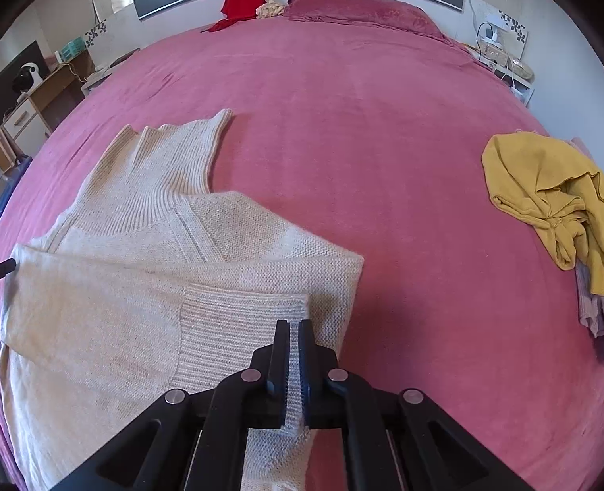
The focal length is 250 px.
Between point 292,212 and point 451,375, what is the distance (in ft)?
0.59

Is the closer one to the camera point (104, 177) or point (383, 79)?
point (104, 177)

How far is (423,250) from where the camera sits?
0.18 m

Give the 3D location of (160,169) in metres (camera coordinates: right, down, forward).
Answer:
(-0.153, -0.086, 0.228)

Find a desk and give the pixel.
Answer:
(47, 90)

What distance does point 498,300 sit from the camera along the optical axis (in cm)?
15.7

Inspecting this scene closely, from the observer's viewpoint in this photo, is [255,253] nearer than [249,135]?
Yes

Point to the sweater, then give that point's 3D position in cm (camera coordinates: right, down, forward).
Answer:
(119,301), at (-14.7, 4.3, 15.4)

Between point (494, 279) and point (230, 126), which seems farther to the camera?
point (230, 126)

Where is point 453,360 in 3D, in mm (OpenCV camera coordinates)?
(111, 81, 139)

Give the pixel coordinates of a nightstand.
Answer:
[504, 63]

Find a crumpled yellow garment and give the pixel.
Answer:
(556, 198)

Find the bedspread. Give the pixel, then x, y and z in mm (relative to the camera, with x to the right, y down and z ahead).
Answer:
(377,142), at (84, -114, 245)

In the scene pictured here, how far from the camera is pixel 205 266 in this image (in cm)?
16.7

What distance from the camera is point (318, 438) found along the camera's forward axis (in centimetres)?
11.9

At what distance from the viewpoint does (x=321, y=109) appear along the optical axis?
10.95 inches

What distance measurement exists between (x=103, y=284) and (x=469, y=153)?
16.75 inches

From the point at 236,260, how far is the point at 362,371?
116 mm

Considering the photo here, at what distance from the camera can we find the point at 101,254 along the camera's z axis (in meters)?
0.18

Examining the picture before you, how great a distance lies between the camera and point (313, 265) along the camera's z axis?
6.09 inches

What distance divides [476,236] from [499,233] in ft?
0.12

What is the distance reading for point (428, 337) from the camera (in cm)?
14.9

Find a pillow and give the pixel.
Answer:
(358,7)
